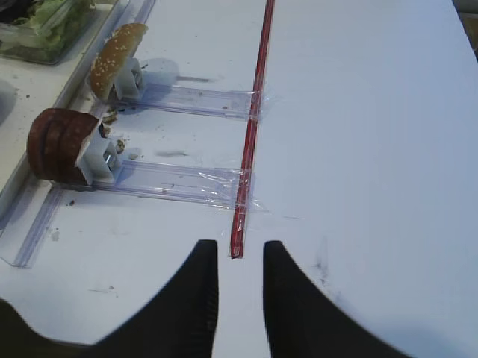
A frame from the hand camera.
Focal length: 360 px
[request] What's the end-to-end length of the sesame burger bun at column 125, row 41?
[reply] 0.075 metres.
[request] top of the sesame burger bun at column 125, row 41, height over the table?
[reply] It reaches 0.081 metres.
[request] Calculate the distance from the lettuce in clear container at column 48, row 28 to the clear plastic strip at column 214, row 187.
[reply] Approximately 0.252 metres.
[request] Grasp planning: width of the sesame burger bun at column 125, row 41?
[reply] I'd put it at 0.024 metres.
